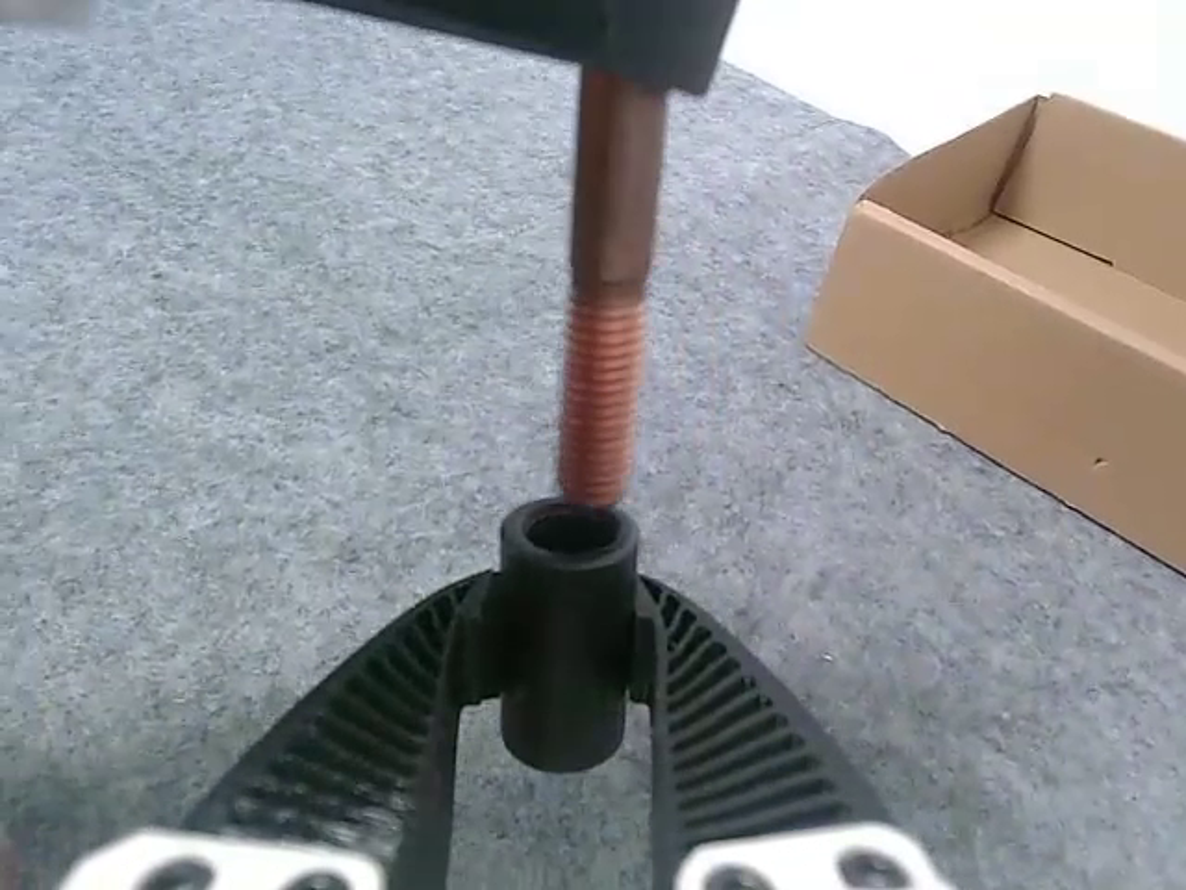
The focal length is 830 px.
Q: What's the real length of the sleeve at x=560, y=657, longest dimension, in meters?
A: Approx. 0.042 m
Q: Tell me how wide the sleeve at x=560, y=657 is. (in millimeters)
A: Approx. 23 mm
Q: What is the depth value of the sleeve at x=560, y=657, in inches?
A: Approx. 4.6 in
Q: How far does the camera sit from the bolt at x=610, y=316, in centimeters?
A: Approx. 10.4 cm
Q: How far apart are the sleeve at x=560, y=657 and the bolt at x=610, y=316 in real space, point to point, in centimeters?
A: Approx. 4.8 cm
